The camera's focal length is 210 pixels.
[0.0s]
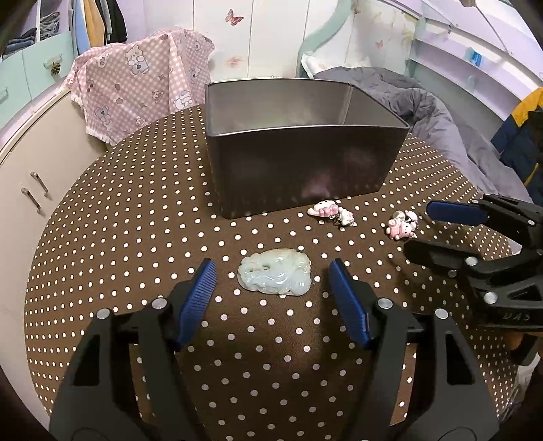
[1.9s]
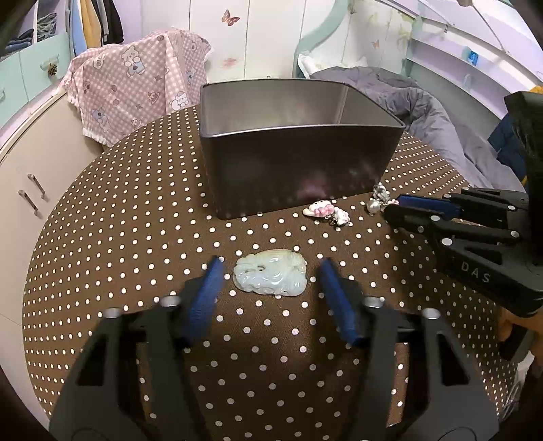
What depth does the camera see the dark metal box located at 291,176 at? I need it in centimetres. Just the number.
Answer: 13.0
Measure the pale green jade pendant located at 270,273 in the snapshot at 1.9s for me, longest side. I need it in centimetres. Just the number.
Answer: 4.3
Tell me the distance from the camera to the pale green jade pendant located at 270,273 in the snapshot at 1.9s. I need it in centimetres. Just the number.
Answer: 11.7
